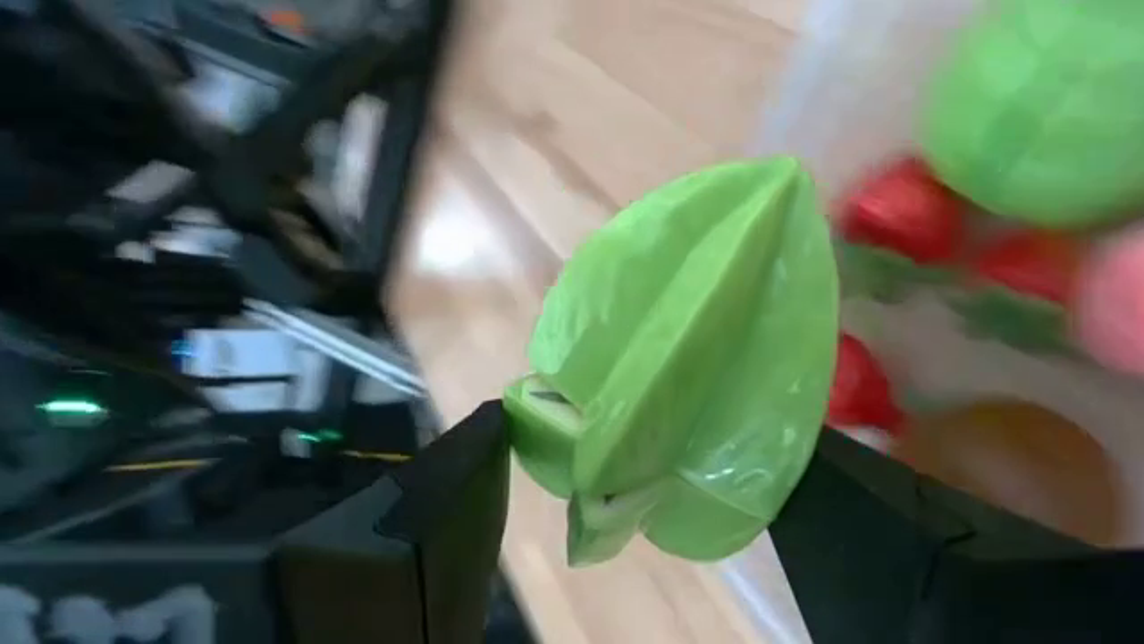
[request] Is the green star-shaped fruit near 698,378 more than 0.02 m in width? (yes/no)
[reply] yes
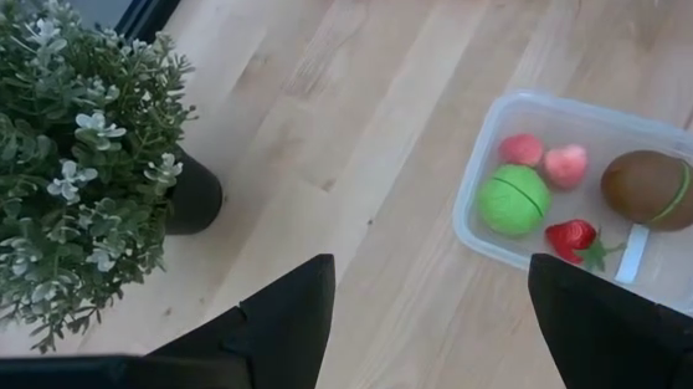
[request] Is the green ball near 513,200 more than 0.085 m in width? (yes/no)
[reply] no
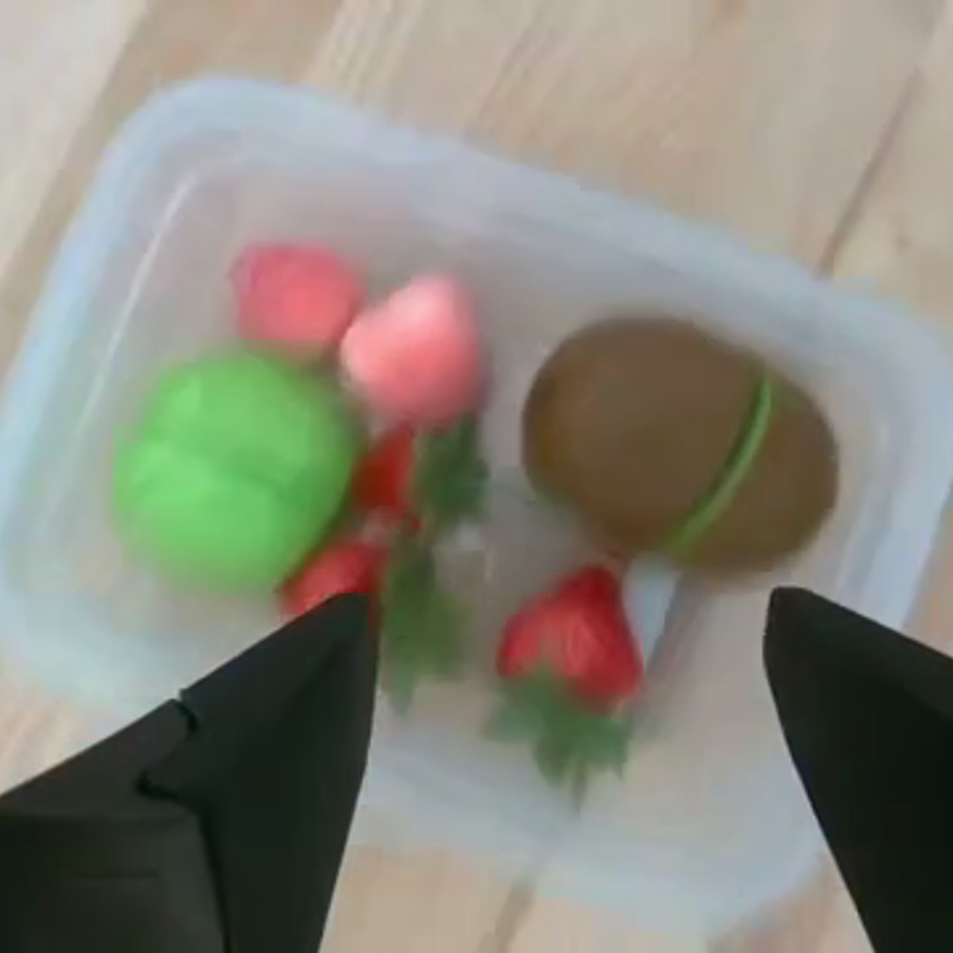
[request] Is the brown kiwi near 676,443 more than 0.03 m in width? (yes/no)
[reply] yes
